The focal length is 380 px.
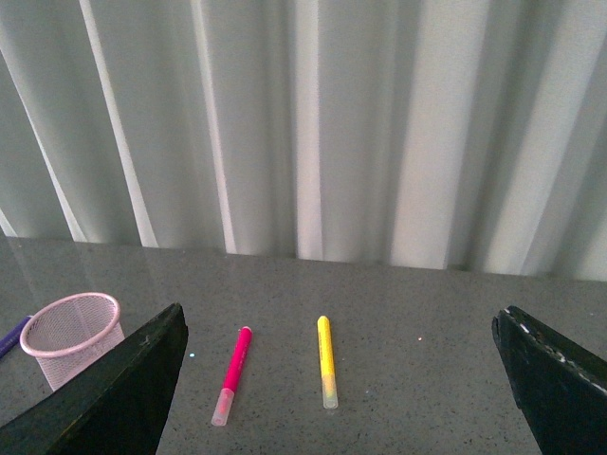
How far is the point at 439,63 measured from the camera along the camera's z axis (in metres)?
0.48

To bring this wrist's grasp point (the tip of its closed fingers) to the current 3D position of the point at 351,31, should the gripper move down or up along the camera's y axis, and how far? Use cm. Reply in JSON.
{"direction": "up", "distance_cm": 28.1}

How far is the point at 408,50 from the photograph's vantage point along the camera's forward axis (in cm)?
50.5

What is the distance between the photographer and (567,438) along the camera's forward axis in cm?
7.5

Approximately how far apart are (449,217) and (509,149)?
131 millimetres

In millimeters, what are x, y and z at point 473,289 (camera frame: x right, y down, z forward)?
(263, 89, 581)

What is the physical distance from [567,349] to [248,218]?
599 millimetres

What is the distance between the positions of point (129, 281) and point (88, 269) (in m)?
0.09

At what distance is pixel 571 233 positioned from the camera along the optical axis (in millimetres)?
608

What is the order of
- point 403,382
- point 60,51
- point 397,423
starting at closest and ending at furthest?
1. point 397,423
2. point 403,382
3. point 60,51

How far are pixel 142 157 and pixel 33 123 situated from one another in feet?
0.58

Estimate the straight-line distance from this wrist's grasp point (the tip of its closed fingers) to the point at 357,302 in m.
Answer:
0.47

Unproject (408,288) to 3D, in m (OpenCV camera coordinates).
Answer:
(0.162, 0.088, 0.585)

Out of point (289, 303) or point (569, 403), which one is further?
point (289, 303)

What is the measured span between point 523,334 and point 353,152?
1.670 feet

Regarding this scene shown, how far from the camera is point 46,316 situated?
0.39m

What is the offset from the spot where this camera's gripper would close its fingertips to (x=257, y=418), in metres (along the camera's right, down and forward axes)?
(-0.056, 0.172, 0.292)

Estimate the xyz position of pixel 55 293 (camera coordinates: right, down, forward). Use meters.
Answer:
(-0.390, 0.096, 0.587)

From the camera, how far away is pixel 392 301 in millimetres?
558

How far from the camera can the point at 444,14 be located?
45.8 cm

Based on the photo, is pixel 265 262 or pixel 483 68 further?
pixel 265 262

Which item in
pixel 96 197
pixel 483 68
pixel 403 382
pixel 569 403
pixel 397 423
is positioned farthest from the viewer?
pixel 96 197

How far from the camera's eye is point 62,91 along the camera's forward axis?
1.936 feet

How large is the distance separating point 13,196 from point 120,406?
82.2cm

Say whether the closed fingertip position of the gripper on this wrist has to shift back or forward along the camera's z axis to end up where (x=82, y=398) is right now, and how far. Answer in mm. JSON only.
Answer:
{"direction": "back", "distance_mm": 34}

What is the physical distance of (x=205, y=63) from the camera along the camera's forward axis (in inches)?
20.27

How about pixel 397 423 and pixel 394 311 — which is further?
pixel 394 311
